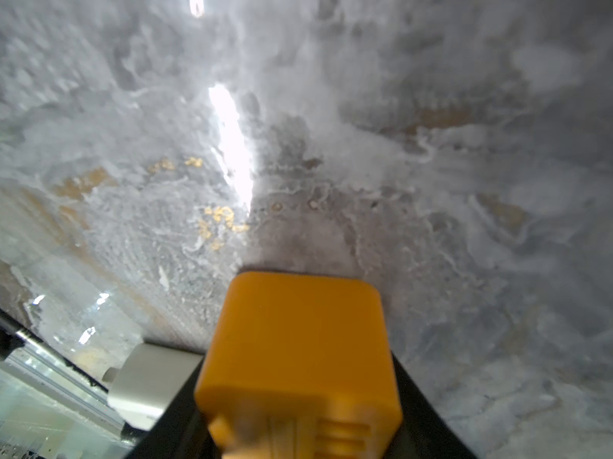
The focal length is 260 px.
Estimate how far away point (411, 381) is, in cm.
7.7
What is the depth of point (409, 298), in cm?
7.4
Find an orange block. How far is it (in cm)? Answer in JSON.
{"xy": [296, 389], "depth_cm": 5.6}
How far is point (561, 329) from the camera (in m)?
0.071
